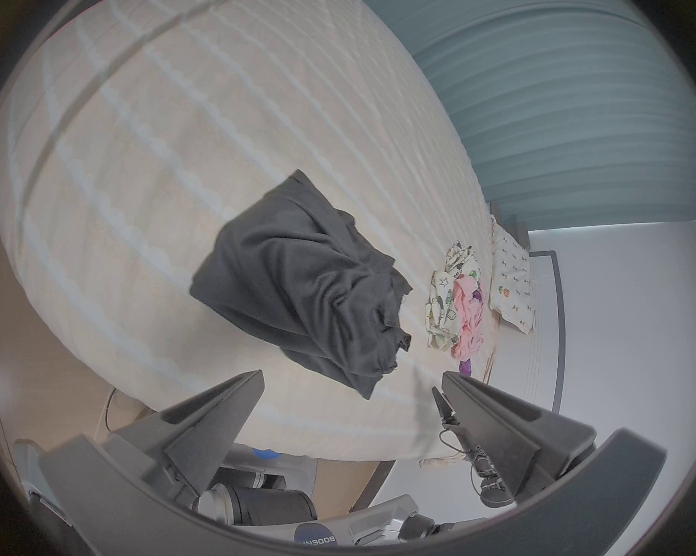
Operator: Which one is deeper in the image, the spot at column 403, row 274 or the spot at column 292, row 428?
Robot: the spot at column 403, row 274
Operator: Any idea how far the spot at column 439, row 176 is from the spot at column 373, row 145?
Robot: 32.4 cm
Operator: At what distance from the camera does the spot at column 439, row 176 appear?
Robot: 54.0 cm
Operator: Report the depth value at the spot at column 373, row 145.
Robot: 33.2 cm
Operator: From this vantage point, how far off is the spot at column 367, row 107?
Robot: 33.1 cm
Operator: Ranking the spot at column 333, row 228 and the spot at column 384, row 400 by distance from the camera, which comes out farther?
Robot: the spot at column 384, row 400
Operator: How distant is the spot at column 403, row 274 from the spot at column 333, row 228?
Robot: 20.0 cm
